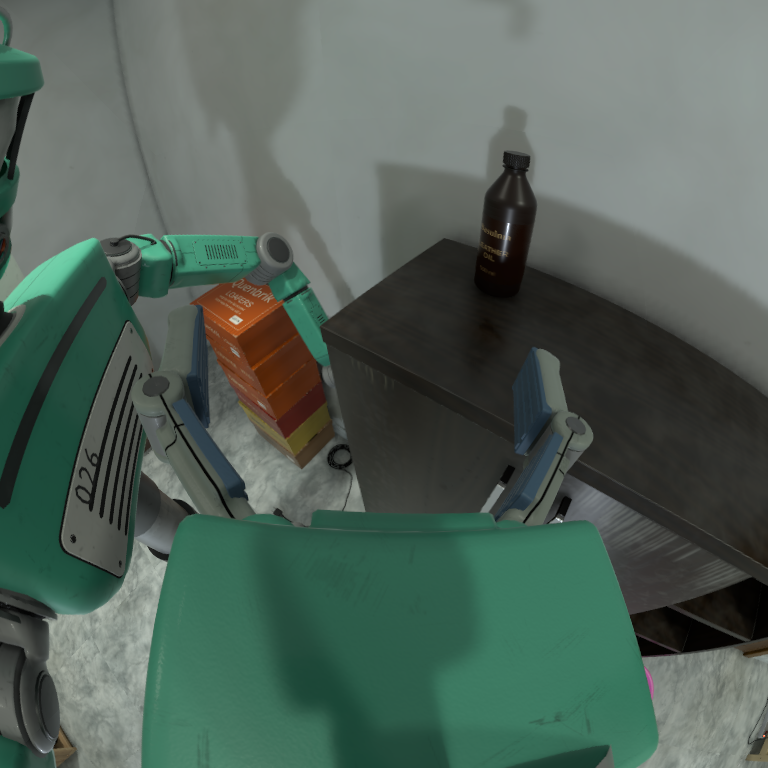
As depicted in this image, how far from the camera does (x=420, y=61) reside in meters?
0.382

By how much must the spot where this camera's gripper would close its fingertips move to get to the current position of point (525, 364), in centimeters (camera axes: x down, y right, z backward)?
(0.6, 6.3, -0.6)

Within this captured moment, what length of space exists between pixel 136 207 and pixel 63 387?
1.797 meters

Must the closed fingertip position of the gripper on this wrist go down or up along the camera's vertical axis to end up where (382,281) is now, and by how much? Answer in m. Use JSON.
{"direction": "up", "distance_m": 0.141}

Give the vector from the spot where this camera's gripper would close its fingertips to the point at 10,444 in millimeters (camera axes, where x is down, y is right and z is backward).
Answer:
(58, -267, -7)

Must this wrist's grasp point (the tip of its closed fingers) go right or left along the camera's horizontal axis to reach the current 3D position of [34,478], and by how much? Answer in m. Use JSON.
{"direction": "left", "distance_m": 0.263}

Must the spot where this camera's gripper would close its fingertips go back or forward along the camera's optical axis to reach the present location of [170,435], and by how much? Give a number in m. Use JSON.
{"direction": "back", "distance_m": 0.056}

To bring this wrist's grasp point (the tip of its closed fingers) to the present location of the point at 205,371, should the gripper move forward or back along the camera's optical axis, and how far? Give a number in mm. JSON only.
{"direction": "back", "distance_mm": 26}

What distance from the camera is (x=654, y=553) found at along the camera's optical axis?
28.4 centimetres

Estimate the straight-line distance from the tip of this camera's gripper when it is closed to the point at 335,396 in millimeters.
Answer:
1321

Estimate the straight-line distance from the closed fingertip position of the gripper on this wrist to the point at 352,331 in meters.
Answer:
0.301

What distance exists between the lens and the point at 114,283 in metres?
0.318

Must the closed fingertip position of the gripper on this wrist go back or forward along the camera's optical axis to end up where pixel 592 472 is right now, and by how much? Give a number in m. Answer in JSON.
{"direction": "forward", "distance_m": 0.157}

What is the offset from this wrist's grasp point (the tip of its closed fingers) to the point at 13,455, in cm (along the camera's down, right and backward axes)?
(6.6, -26.4, -0.8)

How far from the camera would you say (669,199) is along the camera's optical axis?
1.012 feet

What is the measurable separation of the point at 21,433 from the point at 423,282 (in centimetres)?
51.5

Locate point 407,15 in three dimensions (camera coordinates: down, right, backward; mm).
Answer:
(-615, 39, -320)

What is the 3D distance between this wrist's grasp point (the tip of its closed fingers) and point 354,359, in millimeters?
310

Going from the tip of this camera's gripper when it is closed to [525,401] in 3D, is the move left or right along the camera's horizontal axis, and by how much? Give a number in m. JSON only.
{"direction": "right", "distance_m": 0.057}

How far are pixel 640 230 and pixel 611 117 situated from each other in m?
0.176
